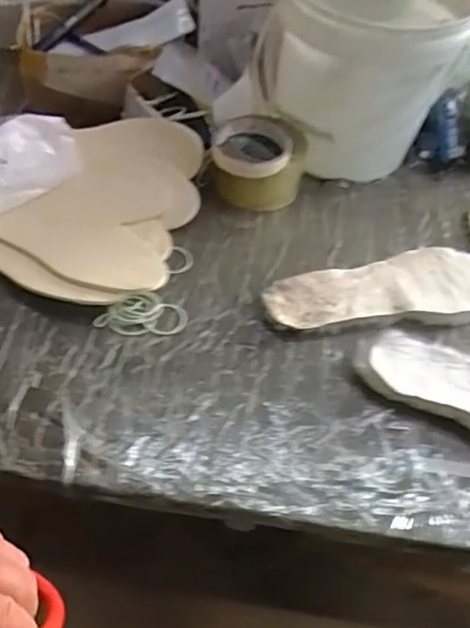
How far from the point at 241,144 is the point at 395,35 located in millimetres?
201

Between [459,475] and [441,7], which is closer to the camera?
[459,475]

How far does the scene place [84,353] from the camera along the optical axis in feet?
1.843

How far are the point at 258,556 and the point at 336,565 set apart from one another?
0.134m

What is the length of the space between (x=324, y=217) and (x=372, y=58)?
180mm

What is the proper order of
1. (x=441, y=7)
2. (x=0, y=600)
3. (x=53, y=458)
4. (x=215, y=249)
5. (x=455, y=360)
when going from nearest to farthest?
1. (x=0, y=600)
2. (x=53, y=458)
3. (x=455, y=360)
4. (x=215, y=249)
5. (x=441, y=7)

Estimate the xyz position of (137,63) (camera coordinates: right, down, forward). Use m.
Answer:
(-0.127, -0.316, 0.765)

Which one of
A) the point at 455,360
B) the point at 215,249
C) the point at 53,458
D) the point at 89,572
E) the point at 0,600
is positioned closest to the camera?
the point at 0,600

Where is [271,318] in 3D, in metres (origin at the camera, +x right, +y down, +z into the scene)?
(0.036, 0.006, 0.609)

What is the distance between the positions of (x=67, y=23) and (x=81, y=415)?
53.9 centimetres

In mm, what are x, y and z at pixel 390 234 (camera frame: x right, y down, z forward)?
(183, -92, 730)

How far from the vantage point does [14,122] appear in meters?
0.634

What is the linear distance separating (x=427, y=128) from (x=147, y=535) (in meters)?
0.784

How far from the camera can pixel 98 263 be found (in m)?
0.614

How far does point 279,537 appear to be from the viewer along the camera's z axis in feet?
3.319

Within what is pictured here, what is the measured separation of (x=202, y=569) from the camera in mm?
1022

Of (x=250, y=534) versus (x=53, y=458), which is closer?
(x=53, y=458)

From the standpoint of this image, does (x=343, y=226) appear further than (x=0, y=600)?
Yes

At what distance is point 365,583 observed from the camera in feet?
3.246

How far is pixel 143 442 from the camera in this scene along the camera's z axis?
506 millimetres

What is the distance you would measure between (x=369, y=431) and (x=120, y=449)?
0.747 ft

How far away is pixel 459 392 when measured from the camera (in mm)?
561

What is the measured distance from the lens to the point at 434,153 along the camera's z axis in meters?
0.836
